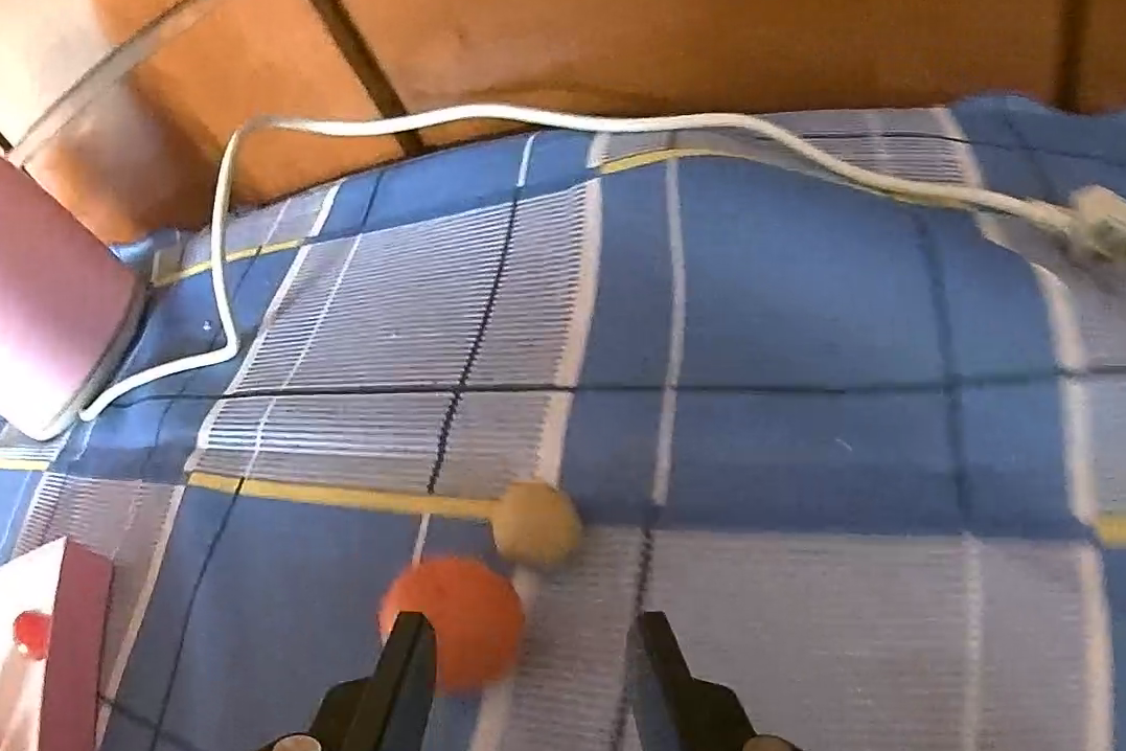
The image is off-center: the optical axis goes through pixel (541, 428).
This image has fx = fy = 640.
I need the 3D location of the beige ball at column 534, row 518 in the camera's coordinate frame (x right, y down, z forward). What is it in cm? (0.1, 1.7, 18.2)
